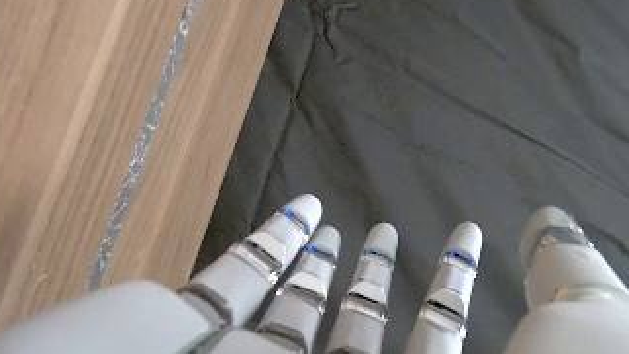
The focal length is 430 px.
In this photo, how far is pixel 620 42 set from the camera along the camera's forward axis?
71.5cm

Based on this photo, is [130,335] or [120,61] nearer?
[130,335]

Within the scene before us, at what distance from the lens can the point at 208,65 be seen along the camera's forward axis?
0.411m

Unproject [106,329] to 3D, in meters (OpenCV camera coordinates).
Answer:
(-0.032, 0.023, 0.073)

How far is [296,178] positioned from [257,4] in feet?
0.628

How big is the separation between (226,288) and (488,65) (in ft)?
2.170

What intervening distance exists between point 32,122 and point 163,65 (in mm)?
121

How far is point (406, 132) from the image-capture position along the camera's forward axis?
62.9cm

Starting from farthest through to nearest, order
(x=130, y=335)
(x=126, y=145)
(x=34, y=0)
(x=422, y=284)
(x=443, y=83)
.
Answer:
(x=443, y=83) > (x=422, y=284) > (x=126, y=145) > (x=34, y=0) > (x=130, y=335)

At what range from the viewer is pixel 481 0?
0.693 meters

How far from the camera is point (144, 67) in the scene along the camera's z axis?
0.298 m

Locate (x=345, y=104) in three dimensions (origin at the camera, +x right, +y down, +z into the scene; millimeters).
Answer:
(49, -88, 626)

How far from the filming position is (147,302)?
0.081 meters

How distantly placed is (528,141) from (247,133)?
0.418 m

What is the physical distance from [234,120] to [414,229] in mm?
268

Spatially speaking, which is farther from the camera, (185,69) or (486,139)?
(486,139)

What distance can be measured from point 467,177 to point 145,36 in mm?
471

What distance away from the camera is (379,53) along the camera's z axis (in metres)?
0.649

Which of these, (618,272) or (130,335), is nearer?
(130,335)

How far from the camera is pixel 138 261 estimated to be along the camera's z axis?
1.224 ft

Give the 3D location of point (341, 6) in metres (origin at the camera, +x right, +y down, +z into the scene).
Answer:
(0.046, -0.213, 0.656)

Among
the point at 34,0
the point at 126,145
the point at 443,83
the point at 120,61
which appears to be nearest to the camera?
the point at 34,0

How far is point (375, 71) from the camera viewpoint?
642 mm
